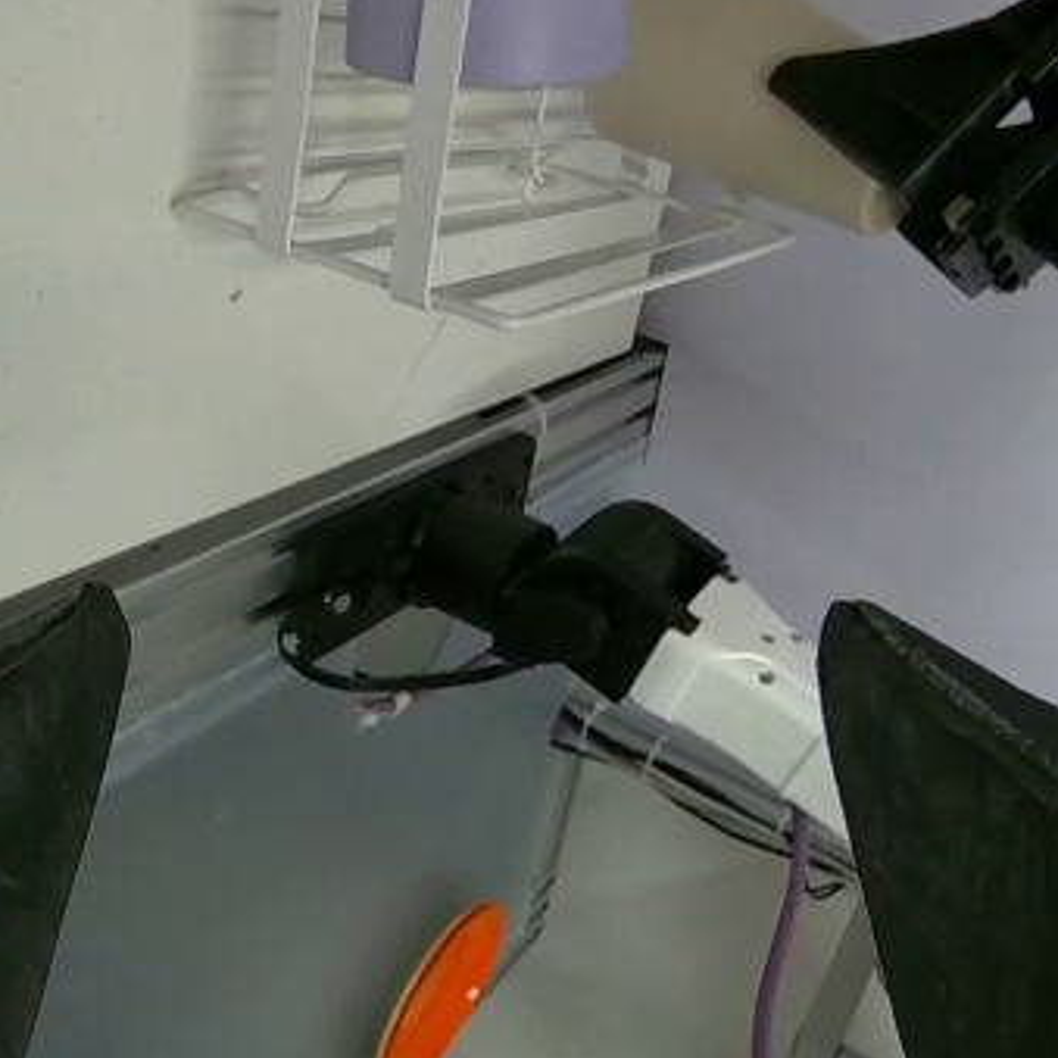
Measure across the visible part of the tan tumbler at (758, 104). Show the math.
Actual size ≈ 7.4 cm
Edge pixels: (725, 184), (804, 0)
Size in the image = sqrt((804 - 725)^2 + (184 - 0)^2) = 200 px
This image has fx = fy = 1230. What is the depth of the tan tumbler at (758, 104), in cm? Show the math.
Distance = focal length * actual size / size in the image = 1230 * 7.4 / 200 = 45.5 cm
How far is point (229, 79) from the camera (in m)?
0.412
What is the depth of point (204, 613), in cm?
50.4
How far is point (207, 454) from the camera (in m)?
0.474
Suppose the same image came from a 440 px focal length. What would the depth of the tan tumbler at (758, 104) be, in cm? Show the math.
Distance = focal length * actual size / size in the image = 440 * 7.4 / 200 = 16.3 cm
